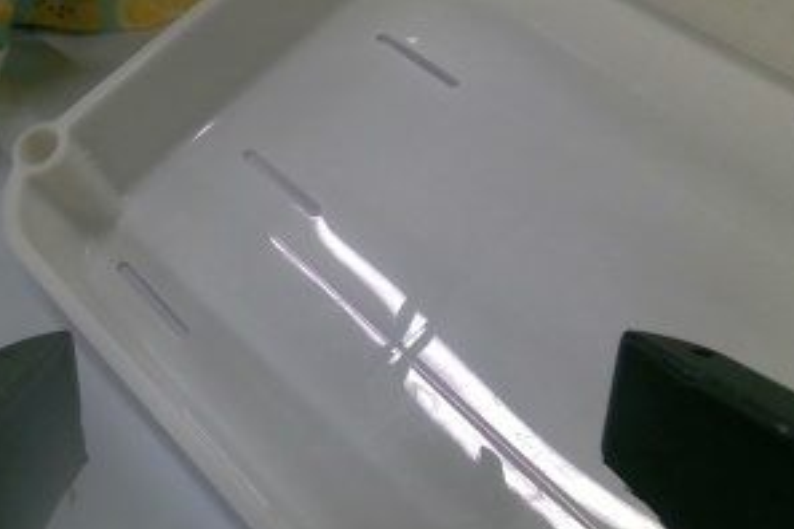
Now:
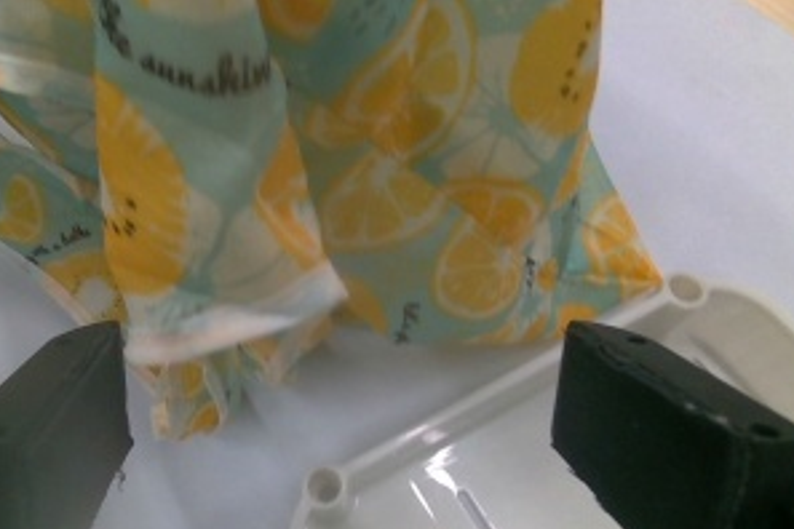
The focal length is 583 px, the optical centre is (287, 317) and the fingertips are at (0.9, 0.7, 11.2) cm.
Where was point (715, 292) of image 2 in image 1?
out of view
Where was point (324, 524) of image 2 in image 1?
[87, 226]
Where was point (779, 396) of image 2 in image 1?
out of view
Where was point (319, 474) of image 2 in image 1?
[31, 137]
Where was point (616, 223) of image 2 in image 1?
out of view
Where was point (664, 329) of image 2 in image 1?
out of view
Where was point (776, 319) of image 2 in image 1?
out of view
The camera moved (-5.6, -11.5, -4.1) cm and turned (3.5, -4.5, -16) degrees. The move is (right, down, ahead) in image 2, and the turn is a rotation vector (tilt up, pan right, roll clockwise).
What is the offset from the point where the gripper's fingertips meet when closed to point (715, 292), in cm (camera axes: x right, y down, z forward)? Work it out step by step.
Same point in image 1: out of view, so can't triangulate
Estimated depth ≈ 22.6 cm
Right of the camera = (x - centre x) * depth / focal length = (715 - 287) * 22.6 / 583 = 16.6 cm
Down from the camera = (y - centre y) * depth / focal length = (292 - 317) * 22.6 / 583 = -1.0 cm
From the fingertips = (right, down, depth) - fingertips = (16.6, -1.0, 22.6) - (0.9, 0.7, 11.2) = (15.7, -1.7, 11.4) cm
Is that point where the fingertips would close? no
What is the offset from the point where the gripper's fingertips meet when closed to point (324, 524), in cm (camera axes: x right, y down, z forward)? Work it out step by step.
Same point in image 1: (87, 226)
Lens distortion: small
Corrected for the turn = (87, 226) rotated by (-3.5, 4.5, 16) degrees = (165, 220)
Shift in y = 220 - 524 = -304 px
Pixels from centre = 220 - 317 = -97 px
Depth = (focal length * move down - pixels from centre * move ahead) / shift = (583 * (-11.5) - (-97) * (-4.1)) / (-304) = (-6704.5 - 397.7) / (-304) = -7102.2 / (-304) = 23.4 cm
Right of the camera = (x - centre x) * depth / focal length = (324 - 287) * 23.4 / 583 = 1.5 cm
Down from the camera = (y - centre y) * depth / focal length = (524 - 317) * 23.4 / 583 = 8.3 cm
From the fingertips = (right, down, depth) - fingertips = (1.5, 8.3, 23.4) - (0.9, 0.7, 11.2) = (0.6, 7.6, 12.2) cm
Is that point where the fingertips would close? no
